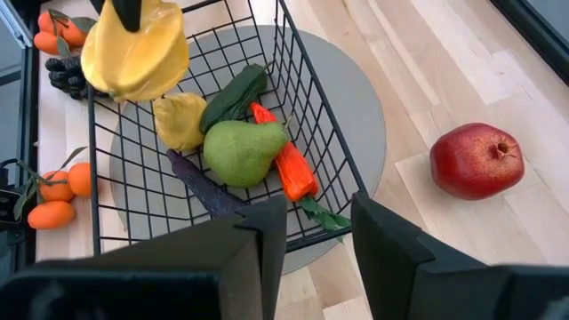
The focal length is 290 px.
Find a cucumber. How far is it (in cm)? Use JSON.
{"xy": [233, 96], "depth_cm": 36.2}
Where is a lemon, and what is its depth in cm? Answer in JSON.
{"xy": [180, 122], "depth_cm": 33.3}
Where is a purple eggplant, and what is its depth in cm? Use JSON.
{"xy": [204, 186], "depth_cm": 33.7}
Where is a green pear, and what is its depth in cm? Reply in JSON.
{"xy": [242, 152], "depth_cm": 29.8}
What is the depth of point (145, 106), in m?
0.422
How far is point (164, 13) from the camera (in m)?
0.191
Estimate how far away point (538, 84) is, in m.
0.360
